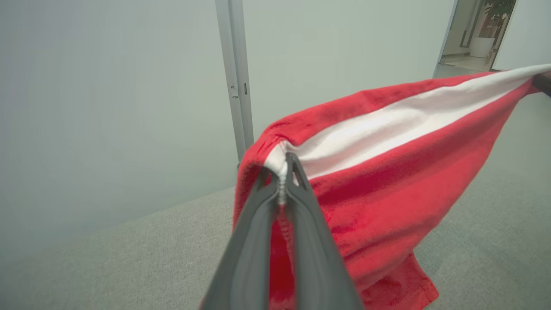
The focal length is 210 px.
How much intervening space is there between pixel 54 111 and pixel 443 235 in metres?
0.80

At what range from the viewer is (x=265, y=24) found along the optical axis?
0.59 m

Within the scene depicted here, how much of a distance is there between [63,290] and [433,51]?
4.579ft

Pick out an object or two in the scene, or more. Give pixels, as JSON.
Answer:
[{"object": "garment", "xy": [388, 172]}]

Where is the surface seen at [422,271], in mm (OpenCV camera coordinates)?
(188, 157, 262)

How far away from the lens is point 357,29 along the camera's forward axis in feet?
2.40

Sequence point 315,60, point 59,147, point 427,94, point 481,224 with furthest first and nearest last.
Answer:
1. point 315,60
2. point 59,147
3. point 481,224
4. point 427,94

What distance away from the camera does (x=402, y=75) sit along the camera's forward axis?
937mm

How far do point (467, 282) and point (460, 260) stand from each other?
0.03 meters

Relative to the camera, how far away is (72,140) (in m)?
0.49

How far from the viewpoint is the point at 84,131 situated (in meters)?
0.49

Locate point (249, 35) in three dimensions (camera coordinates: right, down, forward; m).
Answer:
(-0.073, -0.319, 0.586)

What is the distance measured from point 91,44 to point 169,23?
0.561 feet

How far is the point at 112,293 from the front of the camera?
25.1cm

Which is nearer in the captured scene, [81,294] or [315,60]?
[81,294]

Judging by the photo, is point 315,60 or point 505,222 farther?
point 315,60

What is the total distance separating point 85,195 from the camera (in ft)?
1.82

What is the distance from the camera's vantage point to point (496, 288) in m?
0.25
